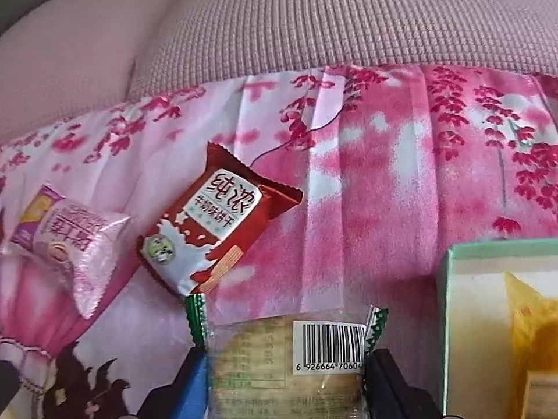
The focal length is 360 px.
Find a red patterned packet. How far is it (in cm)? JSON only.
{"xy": [215, 220], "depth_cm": 17.3}
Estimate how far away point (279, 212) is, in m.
0.187
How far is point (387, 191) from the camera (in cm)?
18.2
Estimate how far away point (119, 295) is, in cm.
19.4
